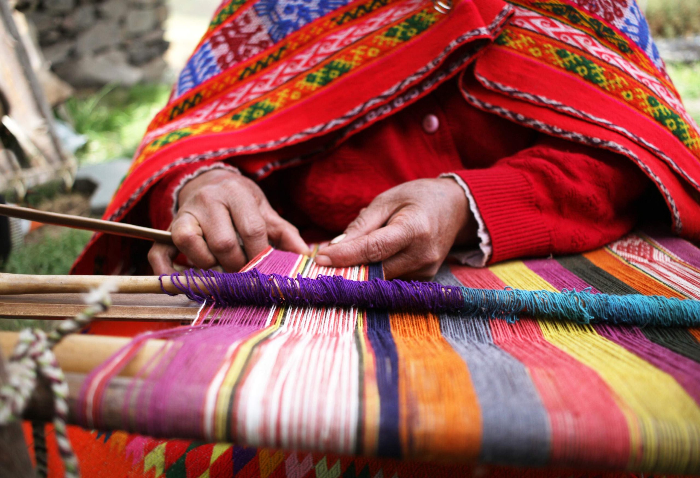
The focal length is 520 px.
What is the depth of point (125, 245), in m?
0.59
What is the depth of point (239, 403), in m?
0.24
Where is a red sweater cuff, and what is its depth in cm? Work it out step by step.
Position in the image: (508, 213)
Opposite edges: (483, 169), (533, 255)
Span in the image = sqrt((533 - 483)**2 + (255 - 169)**2) = 99 px
True span ~ 9.3 cm
Distance from the camera = focal length * true span / span in the image = 520 * 9.3 / 99 = 48.8 cm
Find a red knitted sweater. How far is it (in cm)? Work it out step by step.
Position in the image: (489, 169)
Opposite edges: (167, 176), (647, 186)
Span in the image = sqrt((647 - 167)**2 + (186 - 176)**2) = 480 px
True span ~ 51.2 cm
Distance from the camera = focal length * true span / span in the image = 520 * 51.2 / 480 = 55.5 cm
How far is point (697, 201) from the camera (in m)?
0.54
